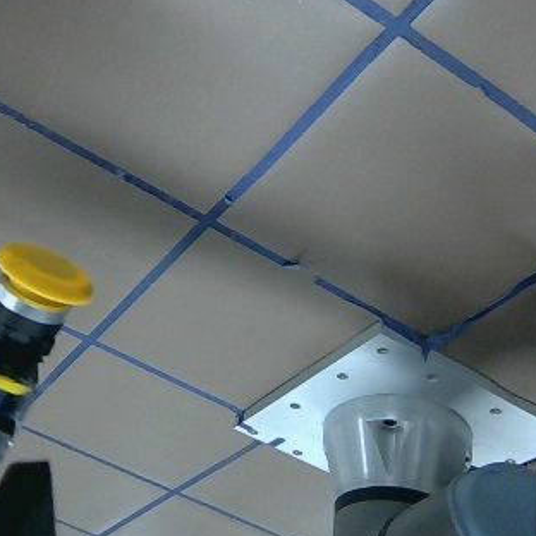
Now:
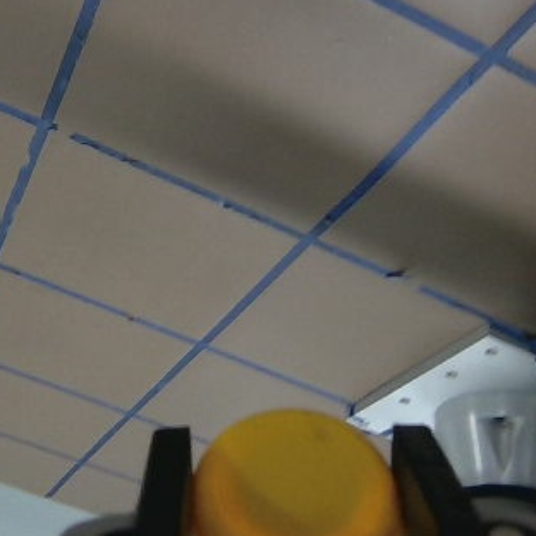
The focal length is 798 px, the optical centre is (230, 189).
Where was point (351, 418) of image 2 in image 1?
[240, 426]
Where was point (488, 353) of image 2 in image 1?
[379, 352]
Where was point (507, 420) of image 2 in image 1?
[396, 423]
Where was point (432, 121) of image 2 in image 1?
[336, 94]
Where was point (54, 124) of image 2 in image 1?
out of view
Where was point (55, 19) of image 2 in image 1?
out of view
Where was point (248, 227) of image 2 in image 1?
[146, 205]
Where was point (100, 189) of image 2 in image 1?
out of view
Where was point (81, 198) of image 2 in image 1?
out of view
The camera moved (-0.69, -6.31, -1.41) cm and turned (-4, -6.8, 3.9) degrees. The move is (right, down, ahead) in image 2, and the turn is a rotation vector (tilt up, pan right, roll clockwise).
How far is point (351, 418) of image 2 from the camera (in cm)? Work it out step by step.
Match in image 1: (240, 426)
Lens distortion: small
With the camera's turn undone = (240, 426) rotated by (4, 6.8, -3.9) degrees = (348, 364)
Shift in y = 364 − 418 = -54 px
Pixels from centre = 364 − 189 = 175 px
Depth = (focal length × move down − pixels from centre × move ahead) / shift = (798 × (-6.31) − 175 × (-1.41)) / (-54) = (-5035.38 − (-246.75)) / (-54) = -4788.63 / (-54) = 88.7 cm
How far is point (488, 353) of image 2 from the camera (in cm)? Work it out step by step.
Match in image 1: (379, 352)
Lens distortion: small
With the camera's turn undone = (379, 352) rotated by (4, 6.8, -3.9) degrees = (487, 285)
Shift in y = 285 − 353 = -68 px
Pixels from centre = 285 − 189 = 96 px
Depth = (focal length × move down − pixels from centre × move ahead) / shift = (798 × (-6.31) − 96 × (-1.41)) / (-68) = (-5035.38 − (-135.36)) / (-68) = -4900.02 / (-68) = 72.1 cm
